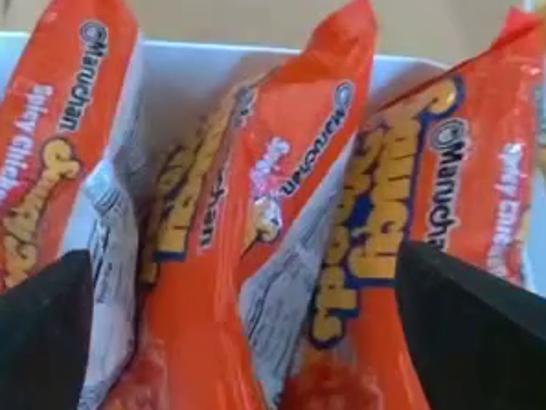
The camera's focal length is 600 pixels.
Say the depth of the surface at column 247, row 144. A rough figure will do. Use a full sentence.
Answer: The distance between the lens and the surface at column 247, row 144 is 16 centimeters.
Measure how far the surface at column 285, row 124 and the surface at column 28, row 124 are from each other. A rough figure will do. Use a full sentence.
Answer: Measured in 3D, the distance from the surface at column 285, row 124 to the surface at column 28, row 124 is 7 centimeters.
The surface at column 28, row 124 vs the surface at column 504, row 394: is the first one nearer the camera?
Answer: no
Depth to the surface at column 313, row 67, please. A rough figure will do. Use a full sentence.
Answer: The surface at column 313, row 67 lies at roughly 17 centimeters from the camera.
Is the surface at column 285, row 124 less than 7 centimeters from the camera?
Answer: no
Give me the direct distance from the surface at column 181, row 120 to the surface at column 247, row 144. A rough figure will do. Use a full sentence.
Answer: Going straight from the surface at column 181, row 120 to the surface at column 247, row 144 covers 6 centimeters.
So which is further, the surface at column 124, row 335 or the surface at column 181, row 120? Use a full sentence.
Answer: Out of the surface at column 124, row 335 and the surface at column 181, row 120, the one further from the camera is the surface at column 181, row 120.
